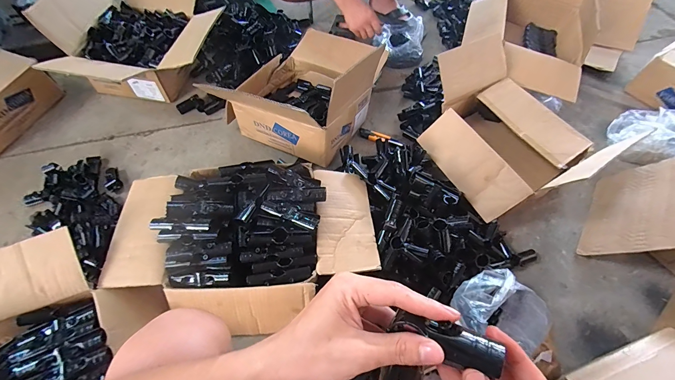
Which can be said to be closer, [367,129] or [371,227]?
[371,227]

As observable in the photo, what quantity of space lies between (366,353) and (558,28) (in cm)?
152.4

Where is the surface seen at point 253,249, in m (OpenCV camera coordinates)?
(-0.174, 0.124, 0.641)

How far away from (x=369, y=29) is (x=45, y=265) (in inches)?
41.51

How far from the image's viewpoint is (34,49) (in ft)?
3.41

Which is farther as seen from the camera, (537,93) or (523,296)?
(537,93)

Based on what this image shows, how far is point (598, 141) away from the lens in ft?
3.31

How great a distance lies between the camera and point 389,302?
0.24 meters

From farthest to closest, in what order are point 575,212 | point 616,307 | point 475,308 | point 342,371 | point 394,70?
point 394,70
point 575,212
point 616,307
point 475,308
point 342,371

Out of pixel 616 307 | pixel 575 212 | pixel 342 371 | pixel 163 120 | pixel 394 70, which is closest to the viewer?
pixel 342 371

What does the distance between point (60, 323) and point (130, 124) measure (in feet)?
2.10

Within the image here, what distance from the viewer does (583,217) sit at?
34.48 inches

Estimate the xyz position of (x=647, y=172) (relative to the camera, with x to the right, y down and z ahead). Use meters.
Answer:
(0.840, -0.048, 0.834)

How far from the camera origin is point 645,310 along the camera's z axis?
758mm

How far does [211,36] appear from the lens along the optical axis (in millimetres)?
1179

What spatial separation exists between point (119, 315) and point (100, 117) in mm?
707

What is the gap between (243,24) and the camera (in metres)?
1.13

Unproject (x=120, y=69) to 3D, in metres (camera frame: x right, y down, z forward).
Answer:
(-0.664, -0.368, 0.940)

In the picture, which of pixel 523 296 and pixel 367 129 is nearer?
pixel 523 296

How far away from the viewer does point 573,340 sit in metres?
0.71

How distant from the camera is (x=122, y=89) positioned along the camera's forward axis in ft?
3.33

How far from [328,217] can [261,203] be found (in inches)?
5.95

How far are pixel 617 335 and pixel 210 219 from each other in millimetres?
958
